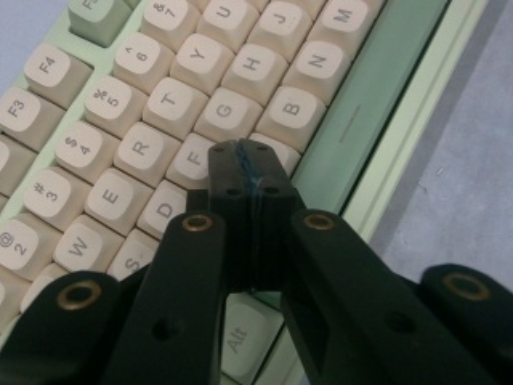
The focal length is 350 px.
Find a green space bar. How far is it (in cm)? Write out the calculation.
Location: (363, 113)
Edge pixels: (343, 86), (392, 110)
Apparent size = sqrt((392 - 343)**2 + (110 - 86)**2) = 55 px
Real size ~ 1.7 cm
Depth = focal length * real size / apparent size = 350 * 1.7 / 55 = 10.8 cm
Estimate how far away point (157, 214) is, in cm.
10.8
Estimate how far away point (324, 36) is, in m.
0.115
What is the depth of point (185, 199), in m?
0.107
